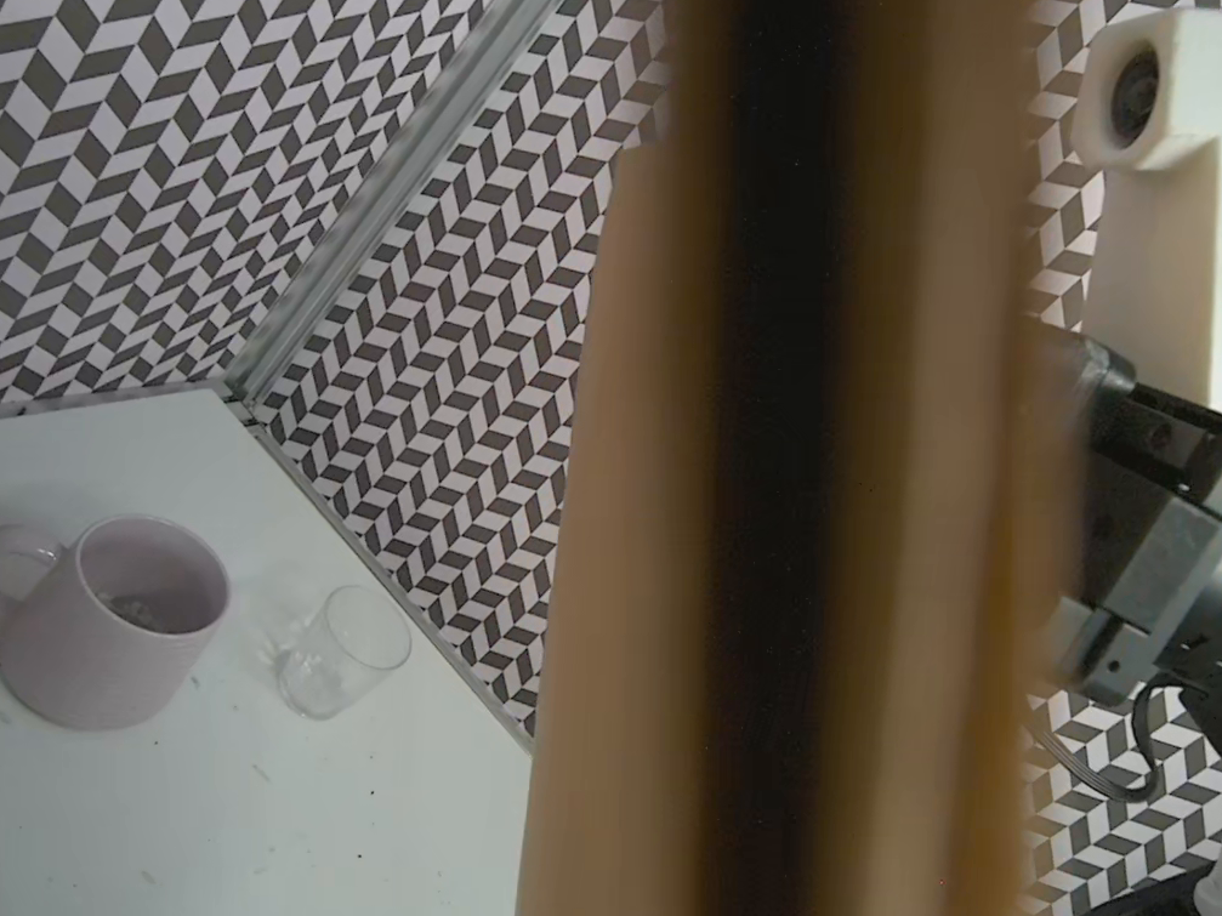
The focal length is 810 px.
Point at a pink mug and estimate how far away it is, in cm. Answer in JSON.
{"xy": [97, 642], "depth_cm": 46.9}
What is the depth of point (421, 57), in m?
0.68
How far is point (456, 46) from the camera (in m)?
0.70
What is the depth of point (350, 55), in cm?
61.3
